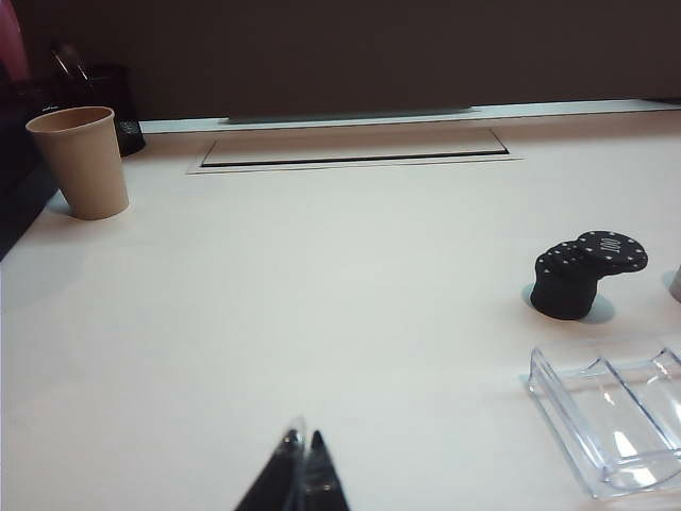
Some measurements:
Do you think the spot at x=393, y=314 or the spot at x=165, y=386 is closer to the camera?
The nearer one is the spot at x=165, y=386.
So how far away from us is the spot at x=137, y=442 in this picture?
It's 25.9 cm away.
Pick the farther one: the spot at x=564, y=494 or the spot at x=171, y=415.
That would be the spot at x=171, y=415.
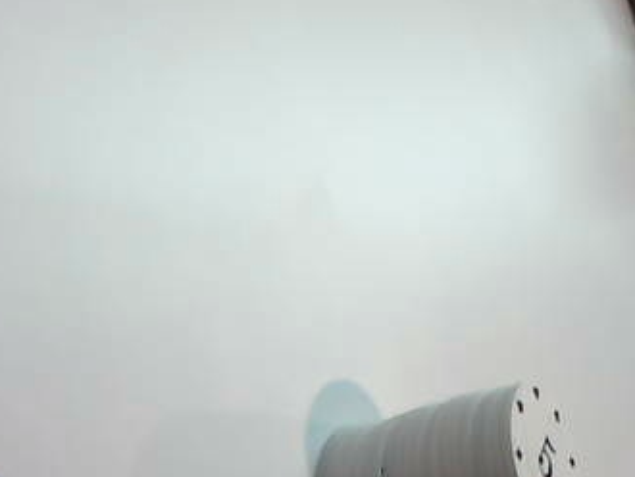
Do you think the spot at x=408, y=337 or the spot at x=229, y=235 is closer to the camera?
The nearer one is the spot at x=229, y=235.
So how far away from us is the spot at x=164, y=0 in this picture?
It's 22.9 cm away.
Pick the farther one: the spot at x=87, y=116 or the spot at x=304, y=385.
That would be the spot at x=304, y=385.
